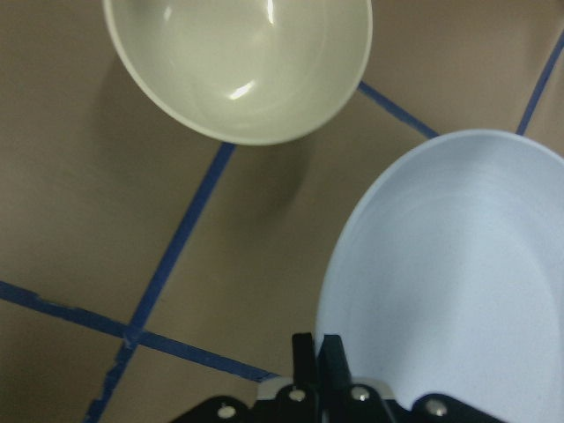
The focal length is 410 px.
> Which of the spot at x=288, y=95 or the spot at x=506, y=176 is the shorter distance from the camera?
The spot at x=506, y=176.
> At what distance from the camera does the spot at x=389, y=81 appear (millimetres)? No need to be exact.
335 millimetres.
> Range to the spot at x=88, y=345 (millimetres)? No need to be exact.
264 millimetres.
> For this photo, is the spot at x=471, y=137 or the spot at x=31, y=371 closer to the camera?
The spot at x=471, y=137.
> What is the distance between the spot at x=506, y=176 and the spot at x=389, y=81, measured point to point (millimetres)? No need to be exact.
166 millimetres.
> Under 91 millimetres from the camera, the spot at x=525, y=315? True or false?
False.
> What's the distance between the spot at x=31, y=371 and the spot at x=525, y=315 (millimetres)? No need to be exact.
292 millimetres.
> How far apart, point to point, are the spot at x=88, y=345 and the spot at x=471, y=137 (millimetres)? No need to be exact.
255 millimetres.
